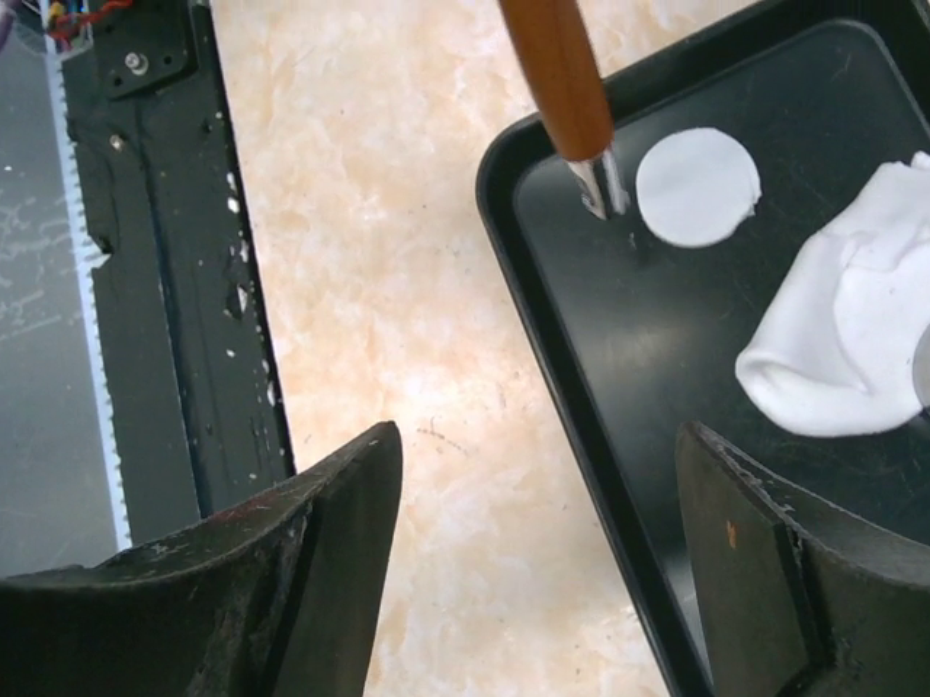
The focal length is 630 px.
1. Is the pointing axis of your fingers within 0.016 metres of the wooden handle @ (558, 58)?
Nope.
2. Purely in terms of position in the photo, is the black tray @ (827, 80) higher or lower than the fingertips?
The black tray @ (827, 80) is higher in the photo.
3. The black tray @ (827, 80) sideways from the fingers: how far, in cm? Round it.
About 15 centimetres to the right.
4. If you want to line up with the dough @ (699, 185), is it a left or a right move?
Confirmed: right.
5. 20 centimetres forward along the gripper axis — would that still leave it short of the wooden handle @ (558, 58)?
Nope.
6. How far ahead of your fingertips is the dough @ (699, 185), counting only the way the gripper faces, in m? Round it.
Approximately 0.20 metres.
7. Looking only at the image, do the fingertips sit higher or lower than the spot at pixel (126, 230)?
The fingertips are lower in the image.
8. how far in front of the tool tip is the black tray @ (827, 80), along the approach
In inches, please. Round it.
Looks like 9 inches.
